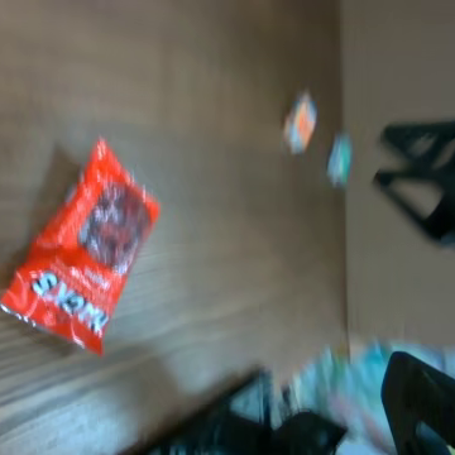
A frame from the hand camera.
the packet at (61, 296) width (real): 8.5 centimetres
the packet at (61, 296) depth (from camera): 33.9 centimetres
